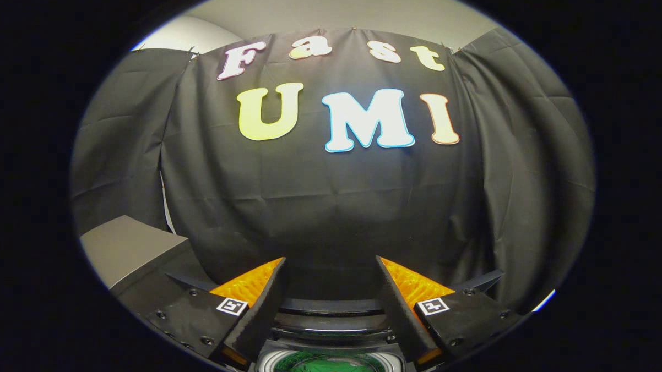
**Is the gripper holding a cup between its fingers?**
No, there is no cup between the gripper's fingers.

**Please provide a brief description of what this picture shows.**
A fisheye view shows a two-fingered gripper with orange and black fingers in front of a black cloth backdrop bearing colourful letters that spell "Fast UMI".

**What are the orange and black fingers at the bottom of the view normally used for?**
Gripping and holding objects.

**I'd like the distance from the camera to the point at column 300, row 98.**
702 millimetres

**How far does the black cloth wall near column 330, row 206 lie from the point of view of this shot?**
692 millimetres

